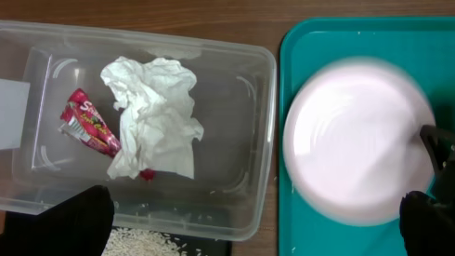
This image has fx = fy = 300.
How far forward along the gripper's axis does the tissue at (150, 86) sit relative to the gripper's fingertips in cm? No need to be exact. Answer: roughly 25cm
In the direction the gripper is pointing, how far off is the red wrapper at (84, 127) in cm? No need to be exact. Answer: roughly 23cm
How far away is the teal tray at (448, 49) from the hand's fingertips in cm? No need to be exact. Answer: roughly 39cm
In this wrist-cam shot, is the tissue at (150, 86) on the left or the right side of the fingers? Answer: left
Give me the side offset to the red wrapper at (84, 127), measured from the fingertips. In cm, please. No need to be exact. Answer: left: 20cm
